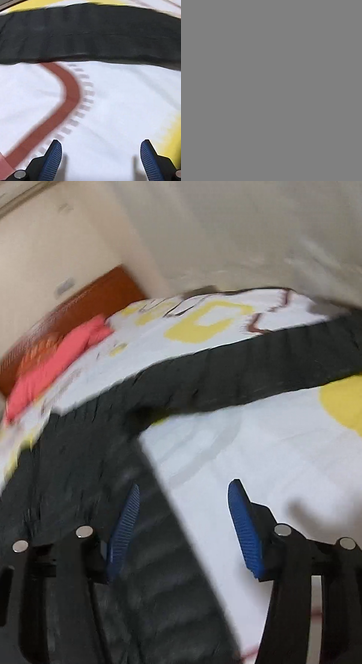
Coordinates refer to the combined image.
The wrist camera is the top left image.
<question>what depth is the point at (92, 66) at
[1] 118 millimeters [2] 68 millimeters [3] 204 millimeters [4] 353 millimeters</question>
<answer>3</answer>
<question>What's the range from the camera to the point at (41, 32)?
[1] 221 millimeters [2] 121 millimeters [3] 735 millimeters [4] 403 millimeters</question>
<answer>1</answer>
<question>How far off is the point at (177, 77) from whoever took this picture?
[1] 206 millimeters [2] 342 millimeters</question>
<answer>1</answer>
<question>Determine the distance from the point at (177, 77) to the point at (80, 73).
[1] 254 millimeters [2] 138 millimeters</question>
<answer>2</answer>
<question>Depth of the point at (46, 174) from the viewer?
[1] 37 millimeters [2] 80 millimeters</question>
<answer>2</answer>
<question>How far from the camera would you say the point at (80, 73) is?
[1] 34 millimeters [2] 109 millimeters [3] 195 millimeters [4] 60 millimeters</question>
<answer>3</answer>
